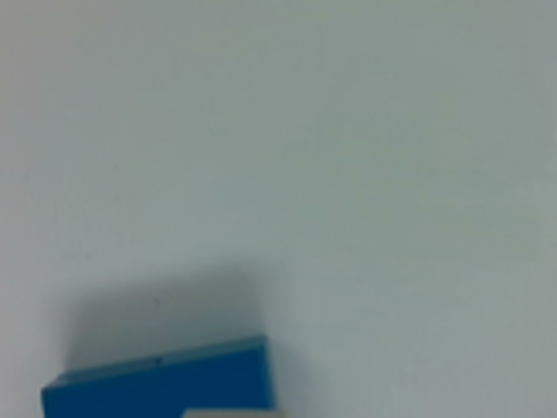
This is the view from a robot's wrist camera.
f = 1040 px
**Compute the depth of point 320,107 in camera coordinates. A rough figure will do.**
169 cm

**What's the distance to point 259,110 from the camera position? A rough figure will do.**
170 cm

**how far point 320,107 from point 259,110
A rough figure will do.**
10 cm

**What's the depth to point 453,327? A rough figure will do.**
170 cm

